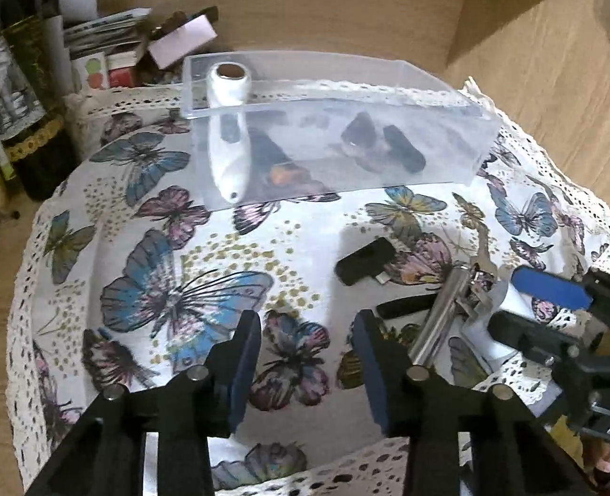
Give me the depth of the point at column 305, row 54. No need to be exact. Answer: I'd estimate 10 inches.
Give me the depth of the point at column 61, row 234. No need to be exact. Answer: I'd estimate 6 inches.
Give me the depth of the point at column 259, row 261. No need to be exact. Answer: I'd estimate 6 inches.
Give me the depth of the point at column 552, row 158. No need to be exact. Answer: I'd estimate 12 inches.
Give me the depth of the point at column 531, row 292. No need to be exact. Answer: I'd estimate 6 inches.
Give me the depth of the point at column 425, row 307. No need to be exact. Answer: I'd estimate 6 inches.
